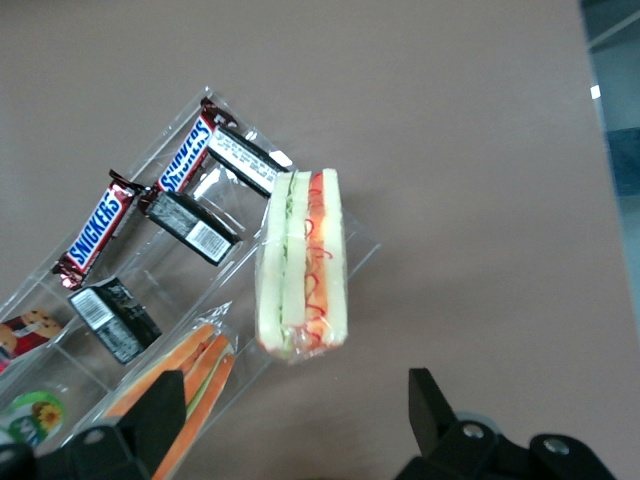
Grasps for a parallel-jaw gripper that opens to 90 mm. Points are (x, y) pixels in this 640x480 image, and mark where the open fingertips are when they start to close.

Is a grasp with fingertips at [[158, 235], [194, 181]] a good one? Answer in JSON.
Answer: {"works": true}

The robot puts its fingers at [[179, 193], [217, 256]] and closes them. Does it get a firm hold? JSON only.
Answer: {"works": false, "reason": "too_narrow"}

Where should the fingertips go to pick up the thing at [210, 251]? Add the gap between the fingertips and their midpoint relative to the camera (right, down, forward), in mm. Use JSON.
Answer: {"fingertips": [[184, 250], [219, 204]], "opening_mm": 53, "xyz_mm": [-111, -12, 350]}

